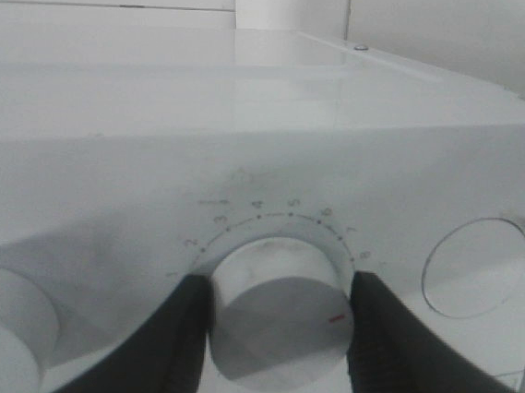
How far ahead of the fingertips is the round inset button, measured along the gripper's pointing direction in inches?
0.9

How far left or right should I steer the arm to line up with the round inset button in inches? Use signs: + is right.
2.5

